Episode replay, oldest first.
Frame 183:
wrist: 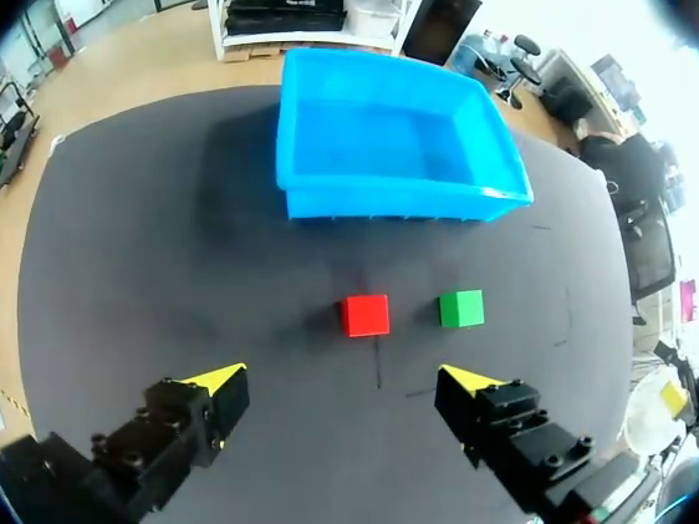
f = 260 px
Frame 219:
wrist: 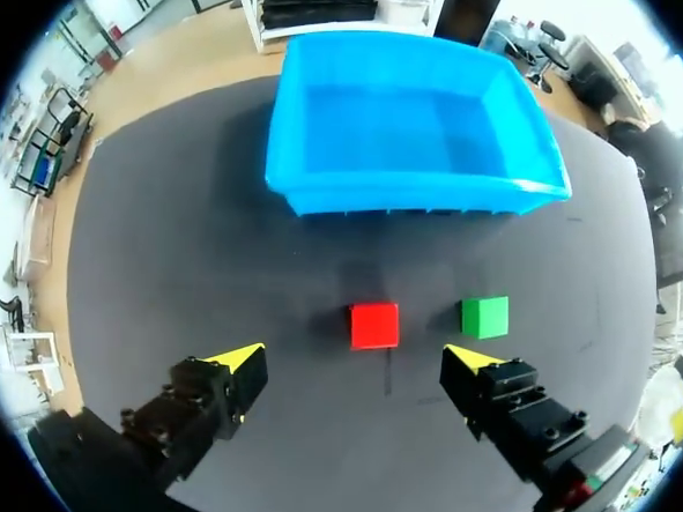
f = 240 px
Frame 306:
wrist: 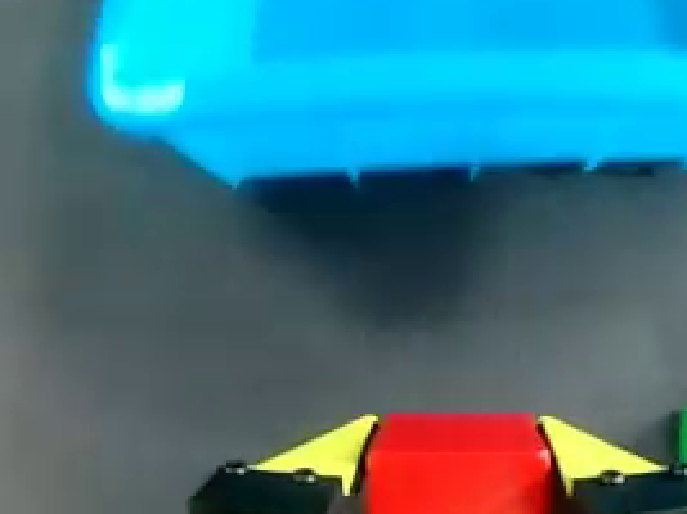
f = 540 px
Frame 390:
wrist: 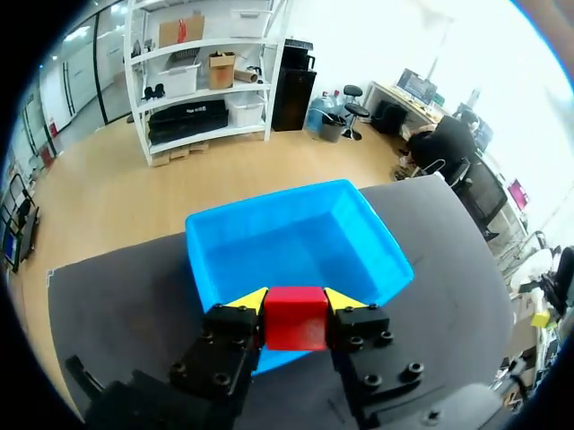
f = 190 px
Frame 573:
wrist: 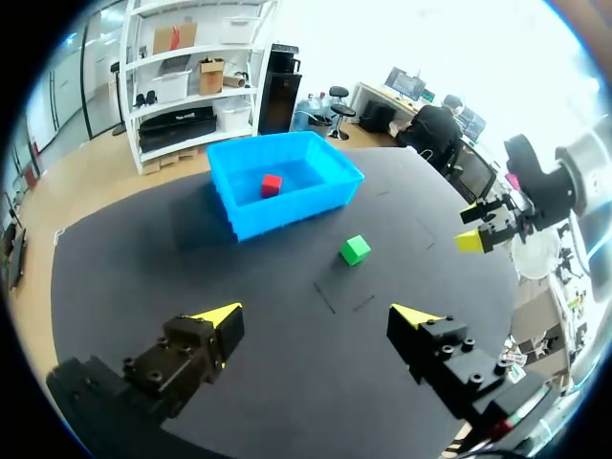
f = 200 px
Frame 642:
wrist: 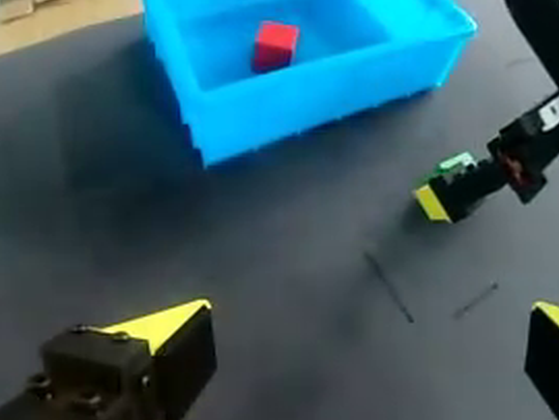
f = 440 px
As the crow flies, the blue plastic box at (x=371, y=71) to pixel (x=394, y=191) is 85 mm.
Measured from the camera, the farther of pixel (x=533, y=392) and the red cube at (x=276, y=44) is the red cube at (x=276, y=44).
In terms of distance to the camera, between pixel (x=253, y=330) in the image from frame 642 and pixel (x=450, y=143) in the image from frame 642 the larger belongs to pixel (x=450, y=143) in the image from frame 642.
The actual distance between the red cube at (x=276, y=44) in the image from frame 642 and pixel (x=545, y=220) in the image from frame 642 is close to 247 mm.
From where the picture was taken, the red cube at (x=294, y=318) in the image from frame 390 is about 88 mm away.
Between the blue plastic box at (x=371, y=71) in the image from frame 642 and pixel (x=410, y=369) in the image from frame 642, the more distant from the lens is the blue plastic box at (x=371, y=71) in the image from frame 642.
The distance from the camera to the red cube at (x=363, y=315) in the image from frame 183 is 188 mm.
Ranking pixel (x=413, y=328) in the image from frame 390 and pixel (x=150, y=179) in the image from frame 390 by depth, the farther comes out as pixel (x=150, y=179) in the image from frame 390.
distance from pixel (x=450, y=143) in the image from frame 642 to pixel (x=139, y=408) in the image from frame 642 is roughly 303 mm
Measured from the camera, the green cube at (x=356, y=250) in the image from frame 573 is 282 mm away.
